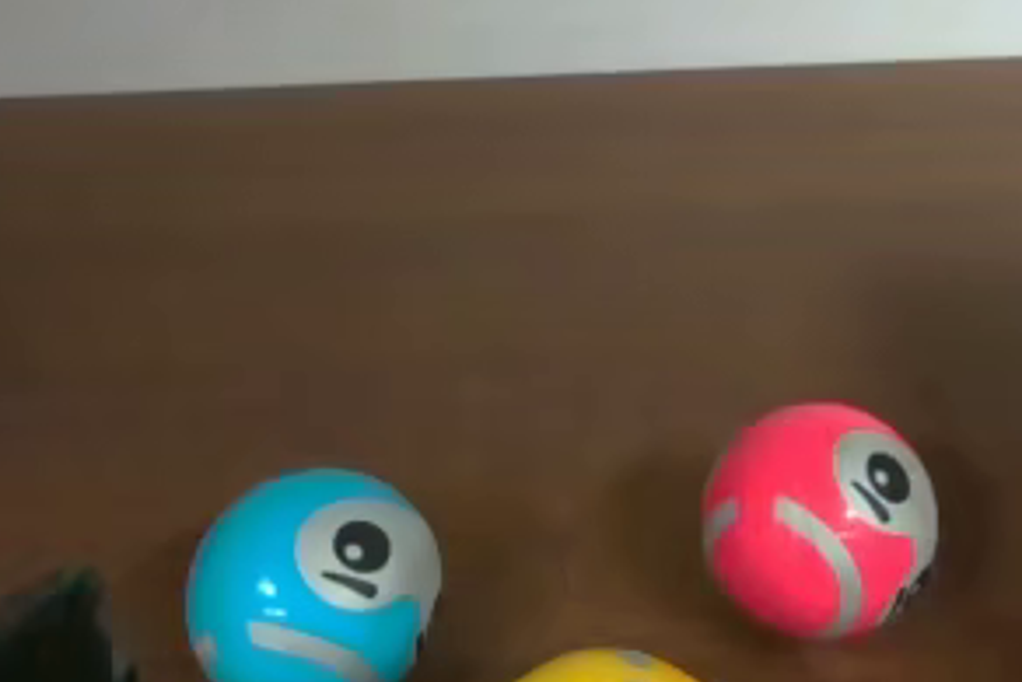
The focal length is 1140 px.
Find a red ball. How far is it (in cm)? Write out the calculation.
Position in the image: (817, 494)
Endpoints: (820, 403), (820, 638)
Apparent span = 638 - 403 = 235 px
Actual span ~ 5.7 cm
Depth = focal length * actual span / apparent span = 1140 * 5.7 / 235 = 27.7 cm
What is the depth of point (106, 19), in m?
0.60
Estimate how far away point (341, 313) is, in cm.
43.6
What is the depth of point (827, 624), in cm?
27.5
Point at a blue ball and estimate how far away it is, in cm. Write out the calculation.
Position in the image: (316, 554)
Endpoints: (196, 556), (421, 631)
Apparent span = sqrt((421 - 196)**2 + (631 - 556)**2) = 237 px
Actual span ~ 5.4 cm
Depth = focal length * actual span / apparent span = 1140 * 5.4 / 237 = 26.0 cm
